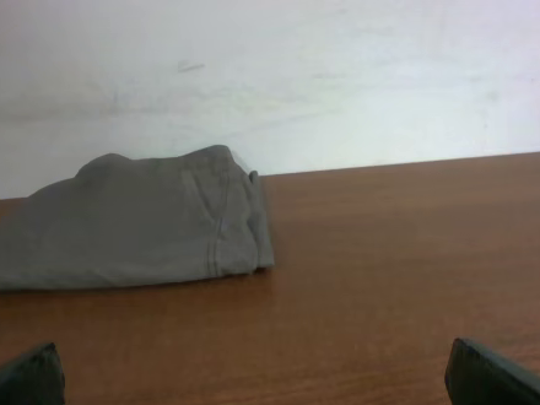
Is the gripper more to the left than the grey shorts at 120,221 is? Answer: No.
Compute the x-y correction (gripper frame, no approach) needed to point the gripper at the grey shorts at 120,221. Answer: The in-plane displacement from the gripper axis to the grey shorts at 120,221 amounts to 159 mm to the left and 130 mm down.
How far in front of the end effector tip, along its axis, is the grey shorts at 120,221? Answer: The approach-axis offset between the TCP and the grey shorts at 120,221 is 344 mm.
